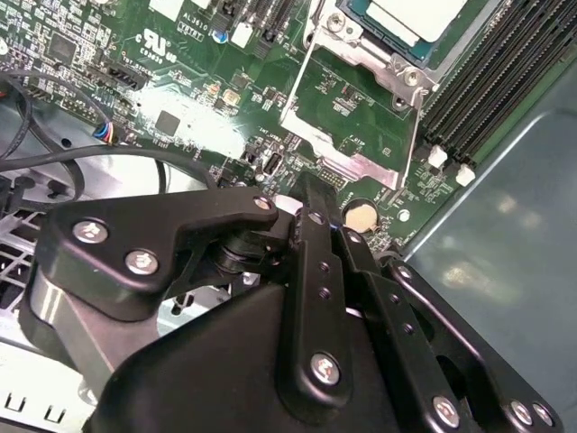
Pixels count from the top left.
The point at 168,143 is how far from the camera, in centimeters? Close to 19.9 centimeters.
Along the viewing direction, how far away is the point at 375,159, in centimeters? Looks like 20.5 centimeters.
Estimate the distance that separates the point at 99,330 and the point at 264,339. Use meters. Close to 0.031 meters.
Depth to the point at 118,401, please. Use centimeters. That's 5.1 centimeters.
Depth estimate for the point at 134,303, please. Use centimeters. Looks like 6.8 centimeters.
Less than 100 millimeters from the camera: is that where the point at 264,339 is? yep
